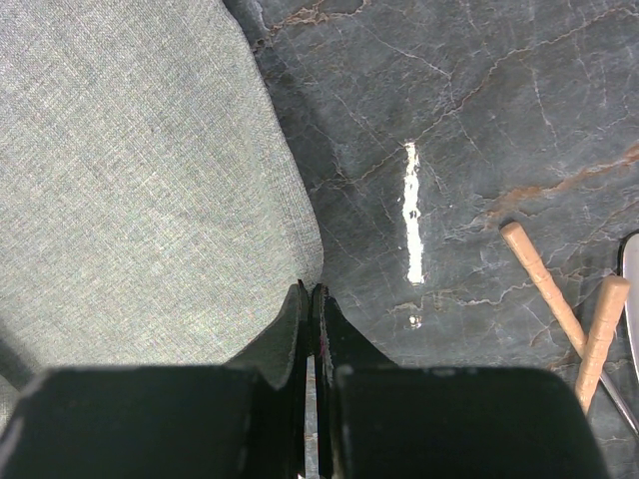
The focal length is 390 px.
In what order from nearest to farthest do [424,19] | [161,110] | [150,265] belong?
[424,19]
[161,110]
[150,265]

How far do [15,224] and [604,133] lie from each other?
26.3 centimetres

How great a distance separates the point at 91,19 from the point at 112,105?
0.106 feet

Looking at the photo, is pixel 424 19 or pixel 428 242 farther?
pixel 428 242

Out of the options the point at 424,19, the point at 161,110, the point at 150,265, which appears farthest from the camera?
the point at 150,265

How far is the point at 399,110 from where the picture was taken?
152mm

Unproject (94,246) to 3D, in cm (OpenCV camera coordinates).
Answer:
(-10.9, 0.3, 18.9)

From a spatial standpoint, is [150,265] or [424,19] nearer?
[424,19]

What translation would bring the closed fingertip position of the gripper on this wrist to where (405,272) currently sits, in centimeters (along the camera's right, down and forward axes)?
(4.1, -0.6, 2.6)

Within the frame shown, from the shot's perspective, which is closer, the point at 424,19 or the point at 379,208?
the point at 424,19

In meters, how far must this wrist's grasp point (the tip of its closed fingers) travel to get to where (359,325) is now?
0.05

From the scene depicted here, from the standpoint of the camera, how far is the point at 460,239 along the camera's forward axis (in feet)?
0.55

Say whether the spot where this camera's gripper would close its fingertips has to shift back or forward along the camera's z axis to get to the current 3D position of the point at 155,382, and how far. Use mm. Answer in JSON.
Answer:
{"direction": "back", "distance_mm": 115}

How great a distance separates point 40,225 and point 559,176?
0.769ft

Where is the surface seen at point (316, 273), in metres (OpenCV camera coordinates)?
(-0.001, 0.013, 0.157)

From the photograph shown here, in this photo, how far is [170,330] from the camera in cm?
20.1

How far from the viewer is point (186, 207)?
0.577 ft

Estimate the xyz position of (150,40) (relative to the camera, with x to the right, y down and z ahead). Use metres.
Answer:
(-0.066, -0.079, 0.153)

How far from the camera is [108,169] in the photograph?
0.17 metres

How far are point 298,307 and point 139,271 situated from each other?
0.11 m

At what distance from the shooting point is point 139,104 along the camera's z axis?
162mm

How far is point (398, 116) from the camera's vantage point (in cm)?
15.3

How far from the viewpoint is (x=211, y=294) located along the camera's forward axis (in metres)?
0.19

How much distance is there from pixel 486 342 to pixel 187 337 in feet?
0.48

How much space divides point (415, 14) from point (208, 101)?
8.6cm

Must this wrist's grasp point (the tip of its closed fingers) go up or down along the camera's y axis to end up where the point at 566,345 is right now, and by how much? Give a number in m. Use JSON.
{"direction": "down", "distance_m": 0.028}

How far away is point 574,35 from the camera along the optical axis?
0.14 meters
